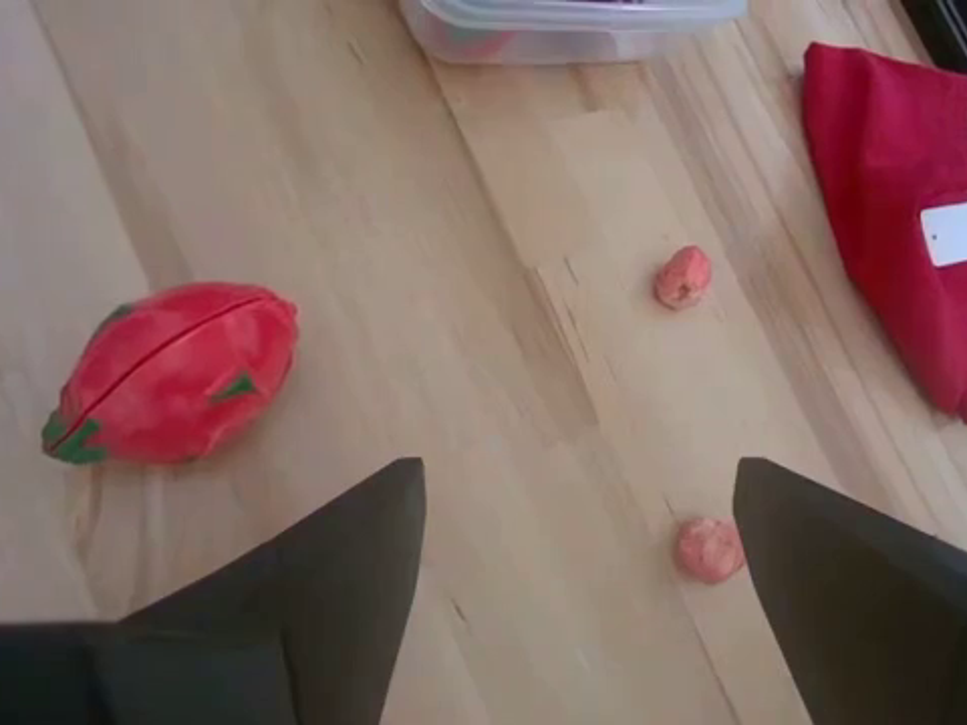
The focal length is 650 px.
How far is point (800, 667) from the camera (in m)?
0.09
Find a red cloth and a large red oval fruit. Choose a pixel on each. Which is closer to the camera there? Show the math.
Red cloth: pixel (899, 143), depth: about 35.7 cm
Large red oval fruit: pixel (186, 355), depth: about 17.7 cm
Depths: 17.7 < 35.7
Closer: large red oval fruit
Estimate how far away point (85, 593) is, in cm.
19.2
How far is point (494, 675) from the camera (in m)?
0.23
